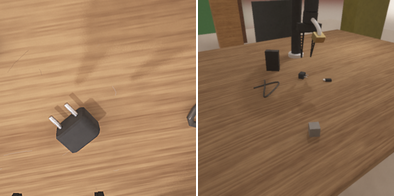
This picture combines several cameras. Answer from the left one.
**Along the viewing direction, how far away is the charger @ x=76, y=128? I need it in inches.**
About 7.4 in.

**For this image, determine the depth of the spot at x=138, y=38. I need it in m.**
About 0.192 m.

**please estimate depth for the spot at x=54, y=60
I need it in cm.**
About 19.0 cm.

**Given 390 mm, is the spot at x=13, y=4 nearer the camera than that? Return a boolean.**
True

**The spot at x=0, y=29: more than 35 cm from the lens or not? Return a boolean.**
False

